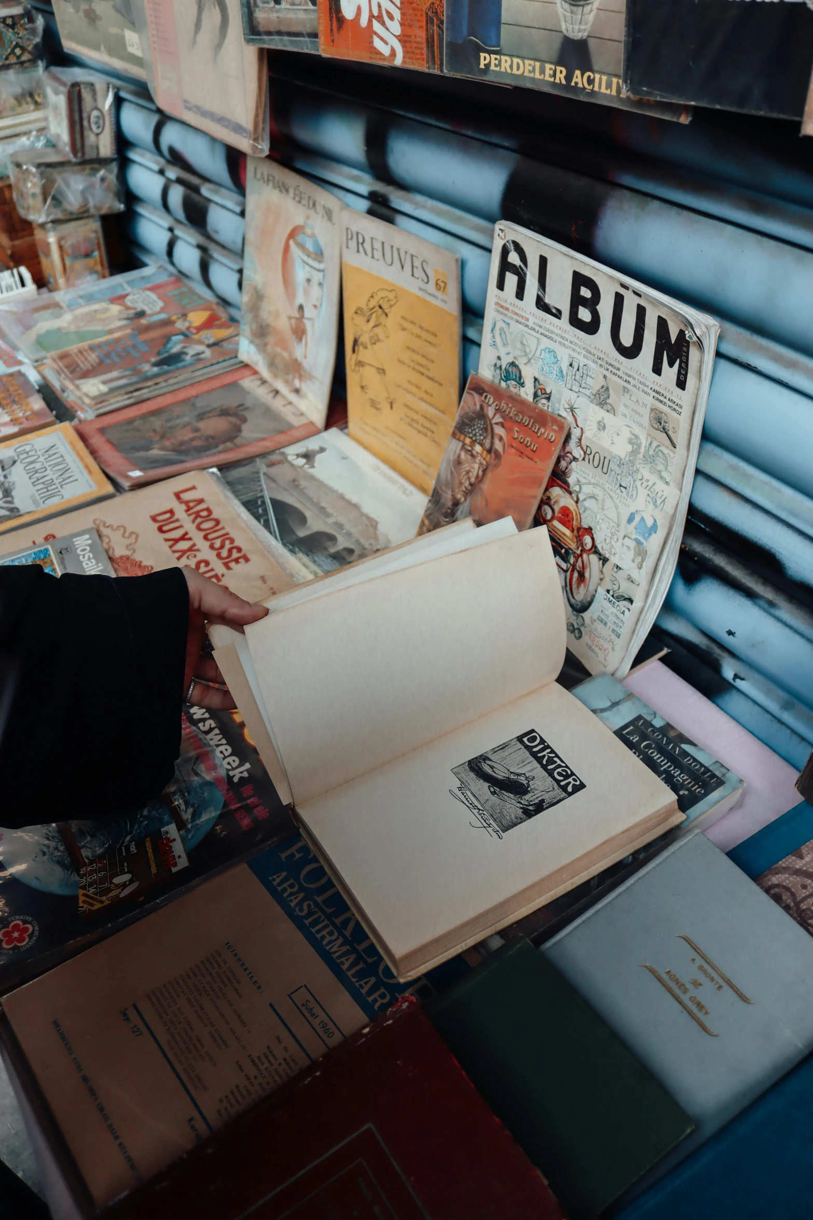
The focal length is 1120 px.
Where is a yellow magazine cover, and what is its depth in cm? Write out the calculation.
Location: (400, 344)
Edge pixels: (385, 222), (422, 490)
Size in pixels = sqrt((422 - 385)^2 + (490 - 222)^2) = 271 px
Actual size: about 24.3 cm
Distance from the camera = focal length * actual size / size in pixels = 1120 * 24.3 / 271 = 100.4 cm
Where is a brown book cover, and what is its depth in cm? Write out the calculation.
Location: (194, 429)
Edge pixels: (92, 450), (299, 409)
Size in pixels = sqrt((299 - 92)^2 + (450 - 409)^2) = 211 px
Actual size: about 21.7 cm
Distance from the camera = focal length * actual size / size in pixels = 1120 * 21.7 / 211 = 115.2 cm
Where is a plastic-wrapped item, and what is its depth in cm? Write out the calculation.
Location: (64, 186)
Edge pixels: (11, 180), (123, 193)
Size in pixels = sqrt((123 - 11)^2 + (193 - 180)^2) = 113 px
Actual size: about 15.0 cm
Distance from the camera = focal length * actual size / size in pixels = 1120 * 15.0 / 113 = 148.7 cm
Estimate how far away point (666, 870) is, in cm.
71.2
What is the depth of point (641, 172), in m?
0.757
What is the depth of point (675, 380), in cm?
75.1
